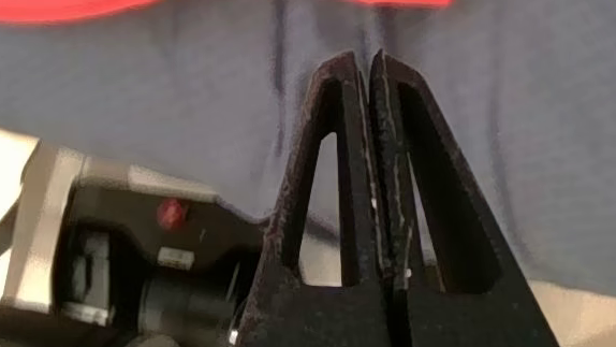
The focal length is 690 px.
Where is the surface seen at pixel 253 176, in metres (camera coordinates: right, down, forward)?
(-0.027, 0.001, 0.344)

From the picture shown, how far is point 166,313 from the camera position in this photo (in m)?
0.794

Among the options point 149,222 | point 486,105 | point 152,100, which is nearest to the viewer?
point 486,105

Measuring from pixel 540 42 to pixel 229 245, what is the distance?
526 millimetres

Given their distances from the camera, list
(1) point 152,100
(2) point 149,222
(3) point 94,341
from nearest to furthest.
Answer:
1. (1) point 152,100
2. (3) point 94,341
3. (2) point 149,222

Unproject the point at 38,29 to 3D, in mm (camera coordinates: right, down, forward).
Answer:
(-139, -74, 352)

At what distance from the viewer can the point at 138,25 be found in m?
0.327

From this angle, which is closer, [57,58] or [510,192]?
[510,192]

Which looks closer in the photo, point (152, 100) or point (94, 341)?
point (152, 100)

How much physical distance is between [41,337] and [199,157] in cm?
27.3

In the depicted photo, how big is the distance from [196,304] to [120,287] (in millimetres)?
100

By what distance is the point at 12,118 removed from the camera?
1.323ft

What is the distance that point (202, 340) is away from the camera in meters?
0.784

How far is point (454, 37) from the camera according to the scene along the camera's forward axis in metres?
0.266

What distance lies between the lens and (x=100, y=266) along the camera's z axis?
0.814 meters

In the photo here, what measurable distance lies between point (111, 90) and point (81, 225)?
495 mm

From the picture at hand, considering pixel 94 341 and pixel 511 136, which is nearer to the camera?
pixel 511 136

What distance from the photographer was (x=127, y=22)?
0.329m

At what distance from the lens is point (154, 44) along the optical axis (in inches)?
12.94

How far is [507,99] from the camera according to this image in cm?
27.0

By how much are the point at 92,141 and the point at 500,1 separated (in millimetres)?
235

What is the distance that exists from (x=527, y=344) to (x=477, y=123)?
20.7 cm

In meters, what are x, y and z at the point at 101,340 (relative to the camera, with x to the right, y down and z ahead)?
(-0.158, 0.125, 0.546)
